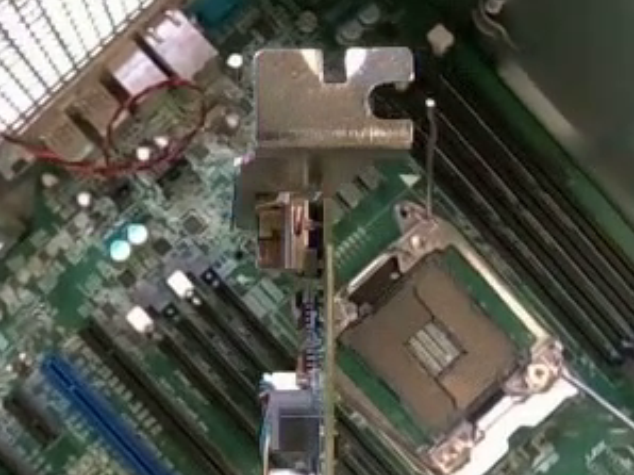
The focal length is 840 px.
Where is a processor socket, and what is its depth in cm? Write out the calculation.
Pixel: (430, 344)
Endpoints: (380, 289), (486, 405)
Apparent span = sqrt((486 - 380)^2 + (405 - 289)^2) = 157 px
Actual span ≈ 6.3 cm
Distance = focal length * actual span / apparent span = 840 * 6.3 / 157 = 33.7 cm
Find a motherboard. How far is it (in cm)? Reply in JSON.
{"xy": [545, 416], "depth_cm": 32.2}
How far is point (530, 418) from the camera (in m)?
0.322
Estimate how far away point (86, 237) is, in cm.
33.4
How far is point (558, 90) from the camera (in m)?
0.307
